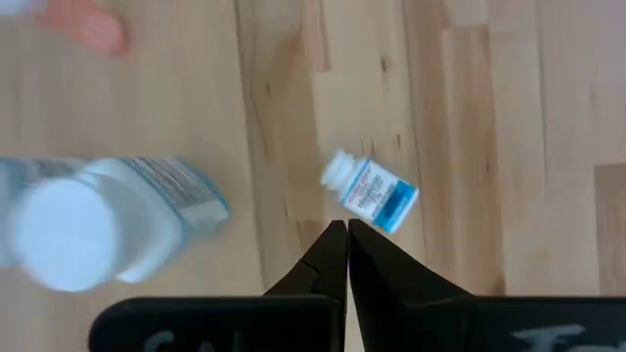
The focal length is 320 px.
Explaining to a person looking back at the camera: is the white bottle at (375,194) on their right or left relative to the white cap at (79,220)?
left
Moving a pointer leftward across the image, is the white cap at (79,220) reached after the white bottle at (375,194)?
yes
